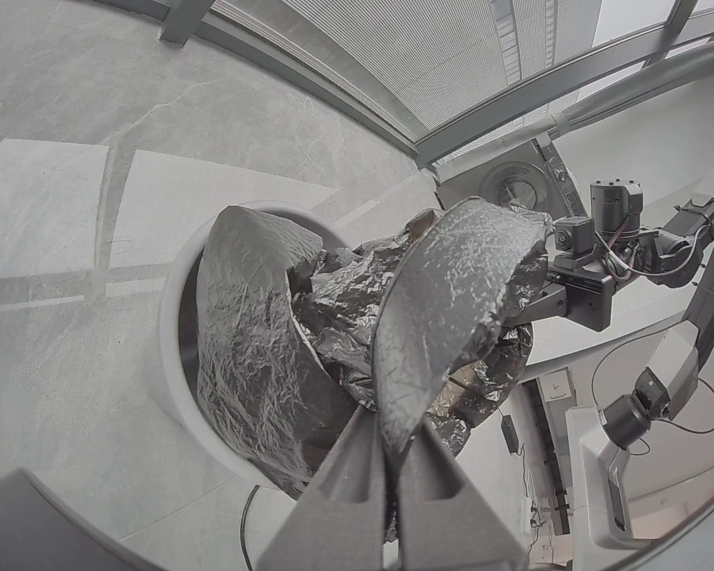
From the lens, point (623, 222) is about 195 millimeters away.
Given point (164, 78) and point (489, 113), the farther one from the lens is point (489, 113).
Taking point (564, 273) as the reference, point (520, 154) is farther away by 1088 millimeters.
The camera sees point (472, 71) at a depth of 944 millimeters.
